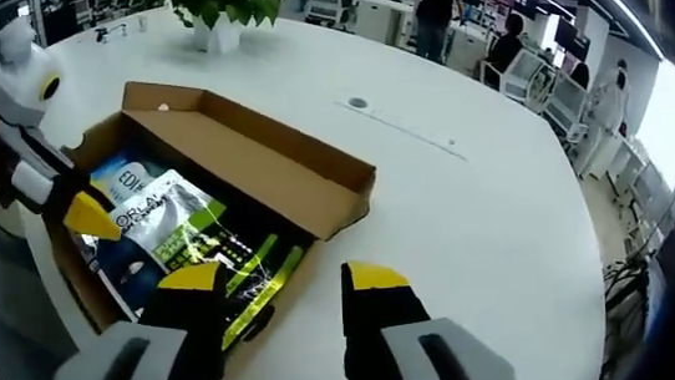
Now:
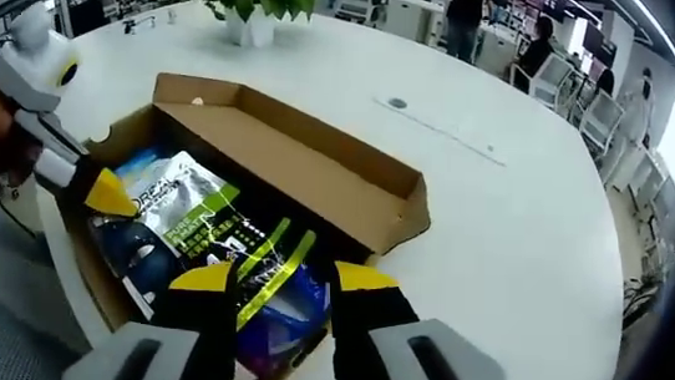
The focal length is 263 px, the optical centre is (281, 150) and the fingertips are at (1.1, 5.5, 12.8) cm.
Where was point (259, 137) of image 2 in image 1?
[220, 139]
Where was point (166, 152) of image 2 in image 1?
[135, 156]
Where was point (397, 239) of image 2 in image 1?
[340, 225]
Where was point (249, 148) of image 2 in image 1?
[211, 151]
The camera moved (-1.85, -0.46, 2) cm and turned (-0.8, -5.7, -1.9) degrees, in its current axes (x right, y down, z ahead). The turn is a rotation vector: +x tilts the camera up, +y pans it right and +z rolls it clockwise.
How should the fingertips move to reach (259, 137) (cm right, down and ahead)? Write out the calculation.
Same point in image 1: (220, 139)
Lens distortion: too large to triangulate
Depth by eye ≈ 31.7 cm
Right of the camera = (x - centre x) × depth / focal length = (259 - 281) × 31.7 / 263 = -2.7 cm
Down from the camera = (y - centre y) × depth / focal length = (137 - 150) × 31.7 / 263 = -1.6 cm
Offset = (right, down, depth) - fingertips = (-2.7, -1.6, 31.7) - (1.1, 5.5, 12.8) = (-3.8, -7.1, 18.9) cm
Would the fingertips close on that exact spot? no
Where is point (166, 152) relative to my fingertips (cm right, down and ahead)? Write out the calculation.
Same point in image 1: (135, 156)
Lens distortion: too large to triangulate
Depth by eye ≈ 30.1 cm
Right of the camera ≈ -14.1 cm
Down from the camera ≈ 0.3 cm
Offset = (right, down, depth) - fingertips = (-14.1, 0.3, 30.1) - (1.1, 5.5, 12.8) = (-15.2, -5.2, 17.3) cm
Would the fingertips close on that exact spot? no
